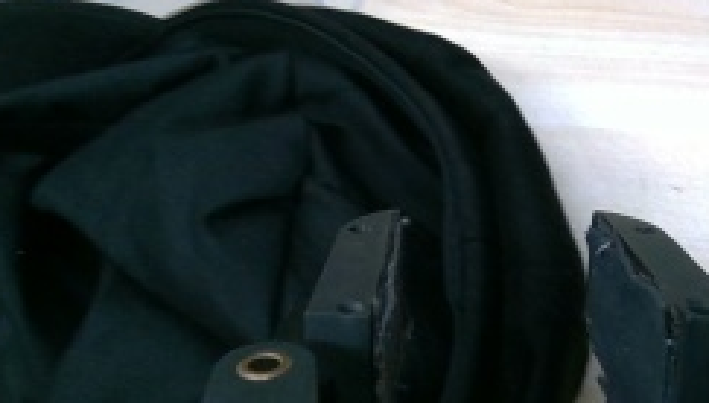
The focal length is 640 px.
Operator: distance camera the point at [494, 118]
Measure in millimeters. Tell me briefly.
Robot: About 167 mm.
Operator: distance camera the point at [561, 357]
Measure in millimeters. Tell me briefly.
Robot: About 139 mm.
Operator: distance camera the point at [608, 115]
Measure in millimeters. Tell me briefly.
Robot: About 201 mm.
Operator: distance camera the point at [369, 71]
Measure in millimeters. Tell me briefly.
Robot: About 178 mm.
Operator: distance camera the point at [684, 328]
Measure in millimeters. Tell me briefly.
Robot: About 66 mm.
